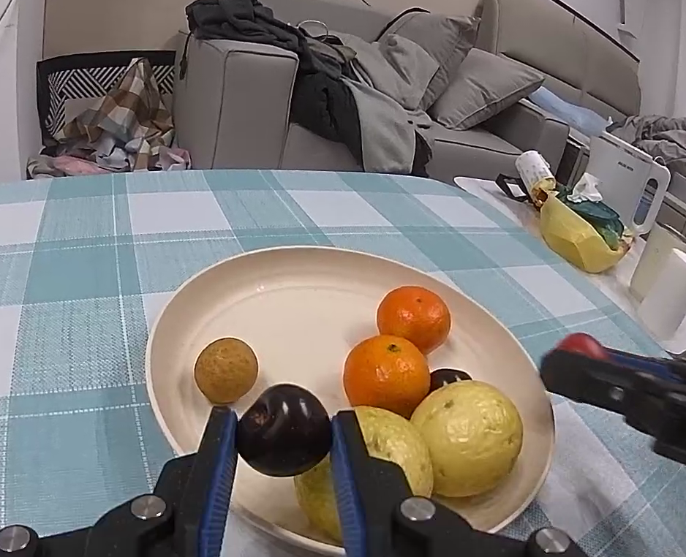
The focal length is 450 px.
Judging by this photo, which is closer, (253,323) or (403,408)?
(403,408)

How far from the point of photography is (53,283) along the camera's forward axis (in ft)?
0.890

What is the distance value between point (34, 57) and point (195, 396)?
1924 millimetres

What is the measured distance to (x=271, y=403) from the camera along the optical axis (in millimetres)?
124

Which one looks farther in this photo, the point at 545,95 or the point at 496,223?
the point at 545,95

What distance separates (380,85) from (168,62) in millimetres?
1086

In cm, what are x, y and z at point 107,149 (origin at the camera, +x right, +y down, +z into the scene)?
(-109.6, -63.7, 187.3)

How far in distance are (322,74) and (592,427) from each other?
1331 mm

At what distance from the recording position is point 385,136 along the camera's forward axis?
147.7 centimetres

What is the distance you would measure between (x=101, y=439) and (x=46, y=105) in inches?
90.74

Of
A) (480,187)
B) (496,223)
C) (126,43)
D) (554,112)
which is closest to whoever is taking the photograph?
(496,223)

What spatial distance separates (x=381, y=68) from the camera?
182.1 cm

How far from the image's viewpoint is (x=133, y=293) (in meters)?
0.283

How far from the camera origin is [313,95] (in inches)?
53.53

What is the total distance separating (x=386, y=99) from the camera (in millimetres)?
1501

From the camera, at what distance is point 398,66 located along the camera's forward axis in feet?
6.195

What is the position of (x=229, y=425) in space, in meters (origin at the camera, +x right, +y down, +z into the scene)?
(-0.030, 0.039, 0.112)

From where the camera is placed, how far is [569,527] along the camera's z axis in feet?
0.656

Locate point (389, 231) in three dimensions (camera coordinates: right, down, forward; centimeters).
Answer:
(4.7, -4.8, 45.2)

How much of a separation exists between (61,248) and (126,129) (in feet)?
6.128

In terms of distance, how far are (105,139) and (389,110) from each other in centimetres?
134.8

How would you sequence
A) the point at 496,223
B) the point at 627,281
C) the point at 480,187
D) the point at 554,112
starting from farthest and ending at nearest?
the point at 554,112 > the point at 480,187 > the point at 627,281 > the point at 496,223

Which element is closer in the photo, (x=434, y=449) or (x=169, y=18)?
(x=434, y=449)
